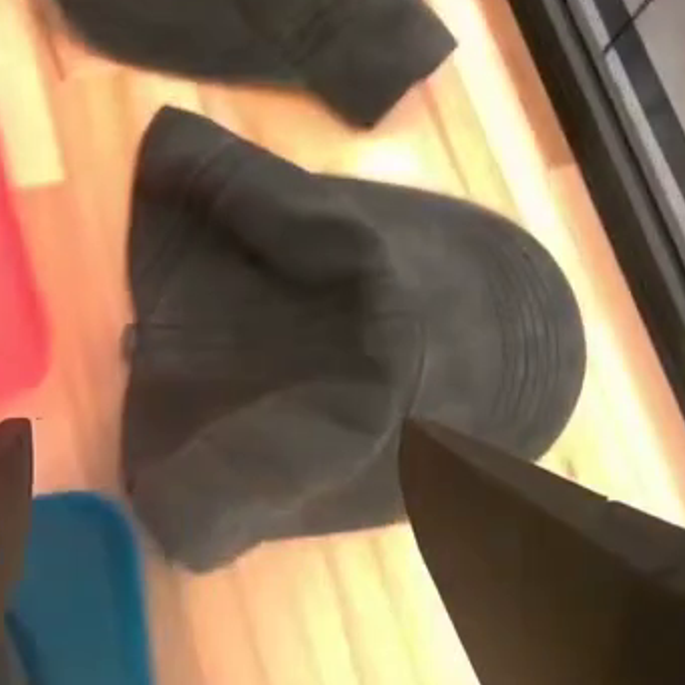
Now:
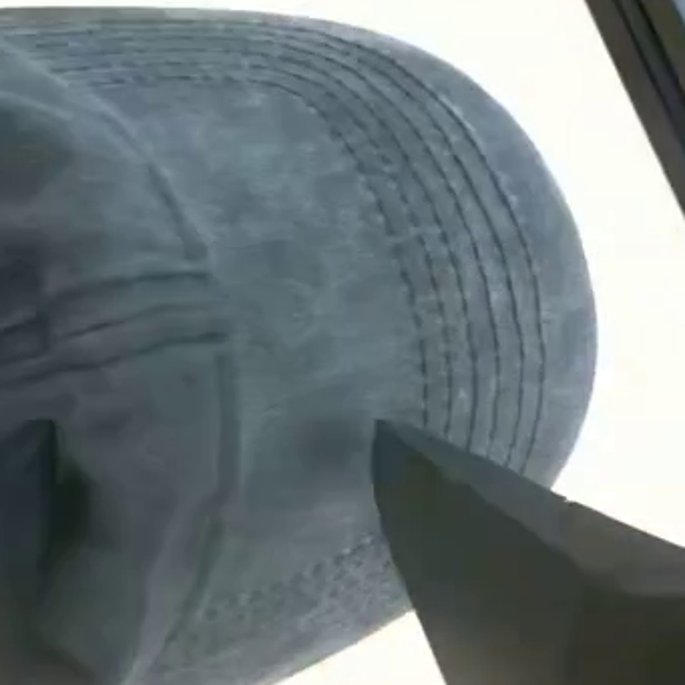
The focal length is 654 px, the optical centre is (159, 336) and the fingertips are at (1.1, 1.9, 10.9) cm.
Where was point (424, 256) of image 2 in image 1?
[507, 307]
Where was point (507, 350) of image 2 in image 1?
[542, 355]
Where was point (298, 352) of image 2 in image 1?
[451, 334]
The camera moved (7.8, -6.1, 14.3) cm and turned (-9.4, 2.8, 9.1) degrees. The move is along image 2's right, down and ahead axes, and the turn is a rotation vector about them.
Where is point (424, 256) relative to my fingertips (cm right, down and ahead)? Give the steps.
In image 1: (507, 307)
Lens distortion: small
Corrected for the turn = (507, 307) rotated by (9.4, -2.8, -9.1) degrees = (459, 147)
Parallax in y = 147 − 256 = -109 px
Pixels from centre = 147 − 336 = -189 px
Depth = (focal length × move down − pixels from centre × move ahead) / parallax = (654 × (-6.1) − (-189) × 14.3) / (-109) = (-3989.4 − (-2702.7)) / (-109) = -1286.7 / (-109) = 11.8 cm
Right of the camera = (x − centre x) × depth / focal length = (424 − 159) × 11.8 / 654 = 4.8 cm
Down from the camera = (y − centre y) × depth / focal length = (256 − 336) × 11.8 / 654 = -1.4 cm
Offset = (right, down, depth) − fingertips = (4.8, -1.4, 11.8) − (1.1, 1.9, 10.9) = (3.7, -3.3, 0.9) cm
Between the fingers? no
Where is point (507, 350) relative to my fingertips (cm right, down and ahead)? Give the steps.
In image 1: (542, 355)
Lens distortion: small
Corrected for the turn = (542, 355) rotated by (9.4, -2.8, -9.1) degrees = (496, 191)
Parallax in y = 191 − 350 = -159 px
Pixels from centre = 191 − 336 = -145 px
Depth = (focal length × move down − pixels from centre × move ahead) / parallax = (654 × (-6.1) − (-145) × 14.3) / (-159) = (-3989.4 − (-2073.5)) / (-159) = -1915.9 / (-159) = 12.0 cm
Right of the camera = (x − centre x) × depth / focal length = (507 − 159) × 12.0 / 654 = 6.4 cm
Down from the camera = (y − centre y) × depth / focal length = (350 − 336) × 12.0 / 654 = 0.3 cm
Offset = (right, down, depth) − fingertips = (6.4, 0.3, 12.0) − (1.1, 1.9, 10.9) = (5.3, -1.6, 1.1) cm
Between the fingers? no
